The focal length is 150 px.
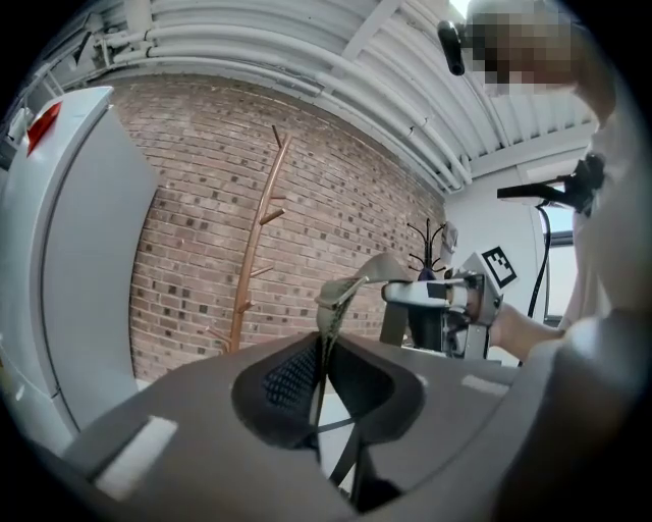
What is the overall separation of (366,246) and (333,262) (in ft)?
0.954

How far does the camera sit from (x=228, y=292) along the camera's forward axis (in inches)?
27.45

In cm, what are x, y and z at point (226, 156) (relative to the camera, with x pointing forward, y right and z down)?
(69.6, -56.1, -59.8)

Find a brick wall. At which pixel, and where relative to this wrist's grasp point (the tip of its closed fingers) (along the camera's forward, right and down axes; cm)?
[195,195], offset (52.0, -68.6, -39.5)

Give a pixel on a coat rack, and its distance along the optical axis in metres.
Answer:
(253, 250), 0.453 metres

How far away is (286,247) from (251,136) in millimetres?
754

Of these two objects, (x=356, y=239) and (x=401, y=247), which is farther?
(x=401, y=247)

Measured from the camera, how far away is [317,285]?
2.959 ft

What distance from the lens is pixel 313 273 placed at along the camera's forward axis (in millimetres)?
893

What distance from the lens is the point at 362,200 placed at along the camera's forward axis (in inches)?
42.51

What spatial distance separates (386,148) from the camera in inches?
50.07

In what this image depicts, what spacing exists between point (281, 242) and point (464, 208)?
221.5cm

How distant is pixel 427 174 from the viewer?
5.022 ft

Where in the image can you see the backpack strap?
[357, 280]

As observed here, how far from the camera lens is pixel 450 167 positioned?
1249 millimetres

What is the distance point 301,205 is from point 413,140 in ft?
3.934

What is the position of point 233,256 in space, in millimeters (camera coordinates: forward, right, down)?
(717, -460, -20)

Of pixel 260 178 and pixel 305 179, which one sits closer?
pixel 260 178

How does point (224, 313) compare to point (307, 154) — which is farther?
point (307, 154)

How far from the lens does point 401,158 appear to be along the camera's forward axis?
136.7 cm
